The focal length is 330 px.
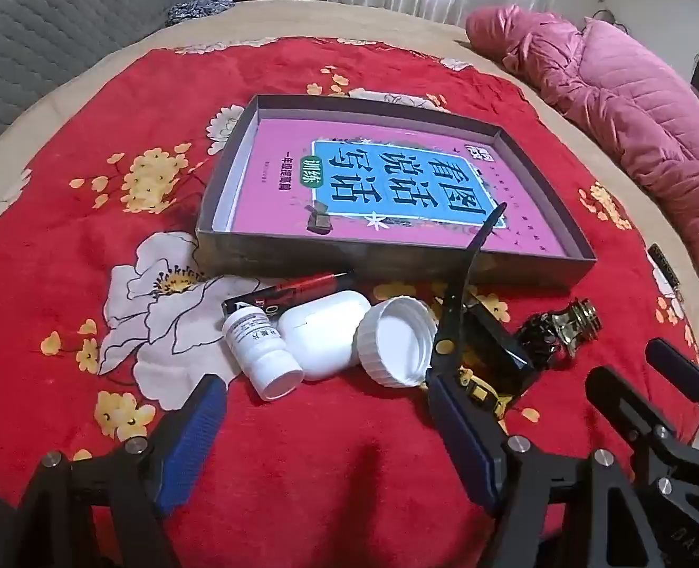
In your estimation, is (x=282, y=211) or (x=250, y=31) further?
(x=250, y=31)

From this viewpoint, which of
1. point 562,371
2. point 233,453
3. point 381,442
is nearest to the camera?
point 233,453

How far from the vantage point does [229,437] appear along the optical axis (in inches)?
5.38

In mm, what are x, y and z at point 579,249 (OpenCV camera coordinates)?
(210, -33, 240)

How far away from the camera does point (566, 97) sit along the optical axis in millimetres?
608

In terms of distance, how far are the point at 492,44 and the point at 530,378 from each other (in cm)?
110.5

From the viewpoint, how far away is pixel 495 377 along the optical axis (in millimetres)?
183

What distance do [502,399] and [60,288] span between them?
287 millimetres

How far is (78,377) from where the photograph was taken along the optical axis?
4.99 inches

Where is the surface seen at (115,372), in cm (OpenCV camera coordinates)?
(-12.3, 4.6, 13.4)

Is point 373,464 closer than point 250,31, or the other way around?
point 373,464

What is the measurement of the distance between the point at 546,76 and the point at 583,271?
786 millimetres

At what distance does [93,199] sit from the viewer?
0.620 feet

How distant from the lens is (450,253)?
0.189 m

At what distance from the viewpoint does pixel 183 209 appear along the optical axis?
202 mm

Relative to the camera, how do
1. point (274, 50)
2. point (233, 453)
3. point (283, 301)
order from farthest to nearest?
point (274, 50) → point (283, 301) → point (233, 453)

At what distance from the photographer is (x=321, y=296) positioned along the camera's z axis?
0.629 feet

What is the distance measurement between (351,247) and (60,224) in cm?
21.2

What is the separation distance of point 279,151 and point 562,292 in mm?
280

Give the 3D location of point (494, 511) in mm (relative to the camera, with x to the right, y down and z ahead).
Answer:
(36, 55, 59)

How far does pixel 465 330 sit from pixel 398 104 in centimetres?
26.5

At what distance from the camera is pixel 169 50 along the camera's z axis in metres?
0.349

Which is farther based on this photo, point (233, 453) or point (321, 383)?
point (321, 383)
